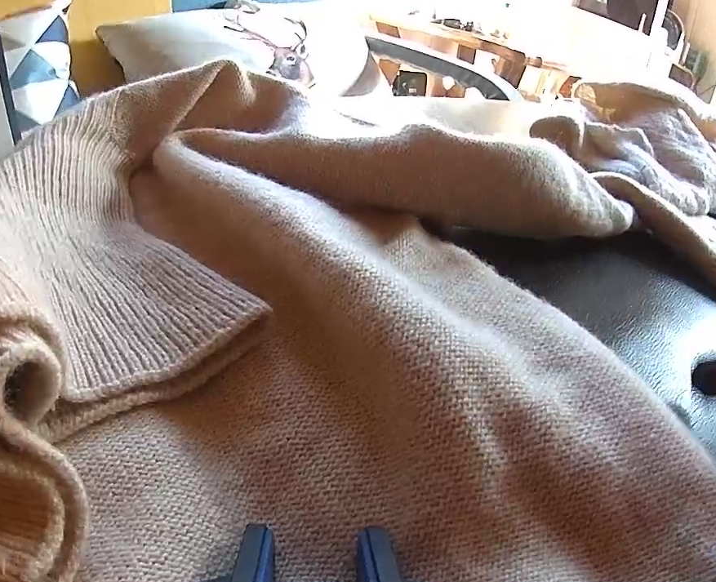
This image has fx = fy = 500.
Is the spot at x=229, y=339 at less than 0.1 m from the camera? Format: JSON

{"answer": false}

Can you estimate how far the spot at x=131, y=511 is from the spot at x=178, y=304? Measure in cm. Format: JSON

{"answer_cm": 7.7}

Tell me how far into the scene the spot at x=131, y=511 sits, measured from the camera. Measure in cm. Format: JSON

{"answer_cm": 10.9}

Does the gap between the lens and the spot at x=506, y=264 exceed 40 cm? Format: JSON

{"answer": false}

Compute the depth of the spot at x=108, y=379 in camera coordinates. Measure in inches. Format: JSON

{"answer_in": 5.3}

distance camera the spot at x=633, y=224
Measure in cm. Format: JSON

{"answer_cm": 32.5}

